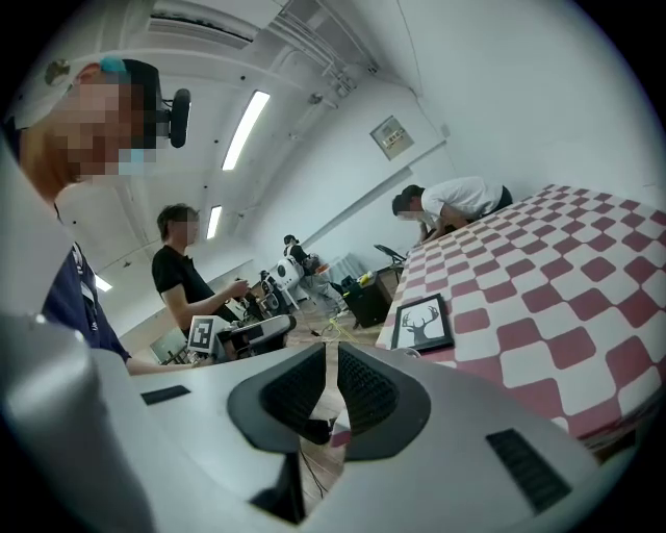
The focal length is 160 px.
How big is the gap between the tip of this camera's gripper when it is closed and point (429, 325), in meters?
0.370

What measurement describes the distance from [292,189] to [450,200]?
10.085 feet

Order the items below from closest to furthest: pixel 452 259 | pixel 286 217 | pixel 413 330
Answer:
pixel 413 330
pixel 452 259
pixel 286 217

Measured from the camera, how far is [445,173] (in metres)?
1.747

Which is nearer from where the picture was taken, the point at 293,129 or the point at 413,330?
the point at 413,330

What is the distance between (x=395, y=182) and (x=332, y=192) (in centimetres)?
115.7

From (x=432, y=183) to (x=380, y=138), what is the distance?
1.034 meters

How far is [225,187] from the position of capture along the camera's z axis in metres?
2.769

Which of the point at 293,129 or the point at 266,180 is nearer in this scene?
the point at 293,129

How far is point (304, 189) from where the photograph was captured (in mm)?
3055

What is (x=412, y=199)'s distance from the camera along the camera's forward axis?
1150 mm

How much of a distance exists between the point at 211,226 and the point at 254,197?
1240 millimetres

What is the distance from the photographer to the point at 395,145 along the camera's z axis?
6.259ft

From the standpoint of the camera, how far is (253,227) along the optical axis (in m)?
4.565

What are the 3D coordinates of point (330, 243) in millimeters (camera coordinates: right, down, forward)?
(-56, -487, 3443)

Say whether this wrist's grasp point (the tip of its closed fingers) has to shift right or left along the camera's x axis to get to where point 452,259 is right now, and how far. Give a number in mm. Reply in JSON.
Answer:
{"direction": "right", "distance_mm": 500}

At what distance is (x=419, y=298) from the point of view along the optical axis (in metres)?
0.494

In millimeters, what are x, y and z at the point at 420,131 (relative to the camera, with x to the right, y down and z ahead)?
(1226, -1861, 1628)

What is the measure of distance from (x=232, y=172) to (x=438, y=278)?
361.3cm

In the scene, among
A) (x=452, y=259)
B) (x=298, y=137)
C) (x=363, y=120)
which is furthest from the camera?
(x=298, y=137)

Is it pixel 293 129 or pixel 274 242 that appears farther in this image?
pixel 274 242

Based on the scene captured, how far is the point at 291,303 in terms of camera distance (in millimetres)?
4851

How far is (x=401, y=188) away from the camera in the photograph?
224.3 centimetres

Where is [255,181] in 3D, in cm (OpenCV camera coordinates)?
(-177.7, -191.8, 315.5)

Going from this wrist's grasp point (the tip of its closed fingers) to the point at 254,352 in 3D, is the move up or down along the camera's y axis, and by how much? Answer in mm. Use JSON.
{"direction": "down", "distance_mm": 104}

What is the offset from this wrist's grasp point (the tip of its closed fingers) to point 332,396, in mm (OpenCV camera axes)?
(3, 1085, 1028)

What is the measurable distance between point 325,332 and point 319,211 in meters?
2.302
